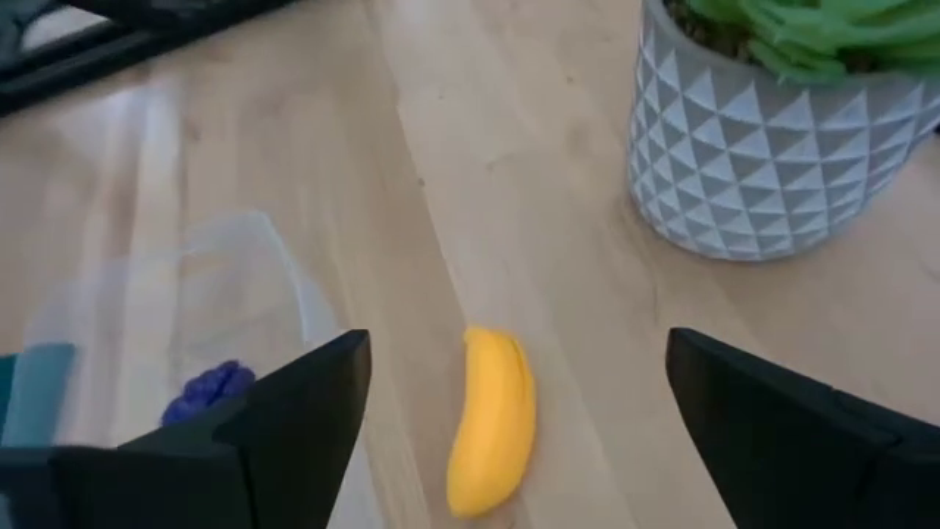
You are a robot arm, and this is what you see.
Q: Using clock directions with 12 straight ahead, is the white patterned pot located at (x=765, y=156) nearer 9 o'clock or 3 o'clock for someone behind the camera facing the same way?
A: 3 o'clock.
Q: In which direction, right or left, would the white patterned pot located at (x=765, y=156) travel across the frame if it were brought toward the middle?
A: Left.
